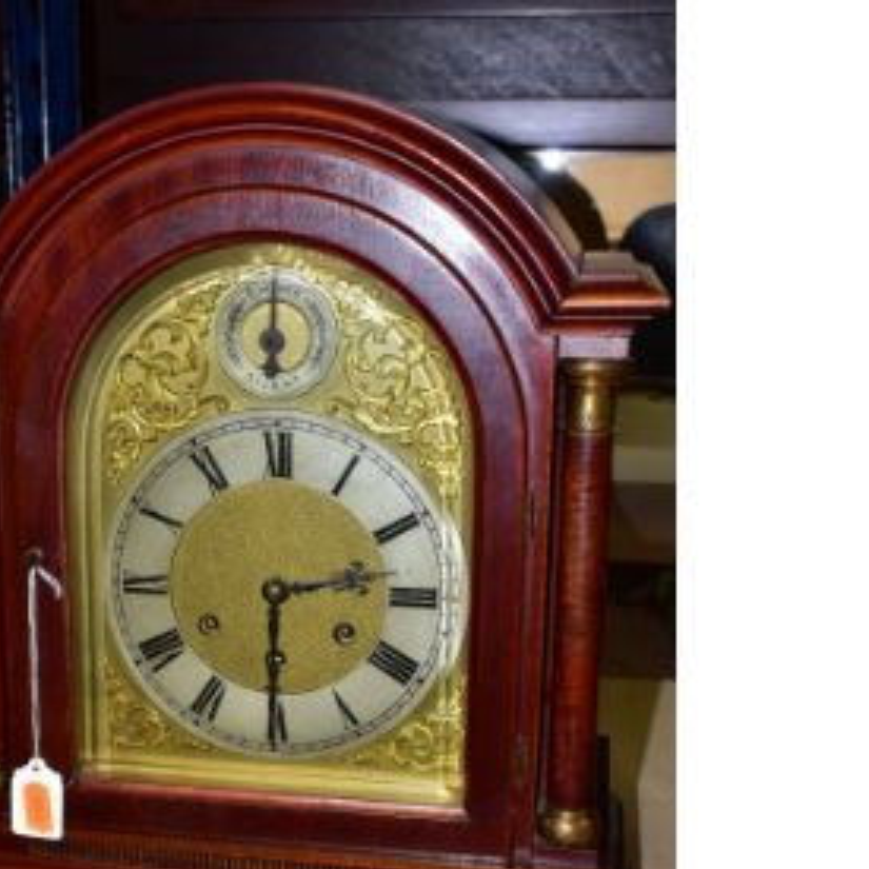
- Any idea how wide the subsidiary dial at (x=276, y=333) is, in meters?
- Probably around 0.056 m.
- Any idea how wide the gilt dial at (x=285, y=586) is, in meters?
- Probably around 0.161 m.
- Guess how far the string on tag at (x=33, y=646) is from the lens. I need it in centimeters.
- Roughly 100.8 cm from the viewpoint.
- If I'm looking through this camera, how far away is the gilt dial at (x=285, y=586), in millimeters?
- Its depth is about 980 mm.
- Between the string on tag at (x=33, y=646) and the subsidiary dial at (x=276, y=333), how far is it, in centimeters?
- It's about 18.2 cm.
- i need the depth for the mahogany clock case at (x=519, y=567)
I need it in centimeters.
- About 95.3 cm from the camera.
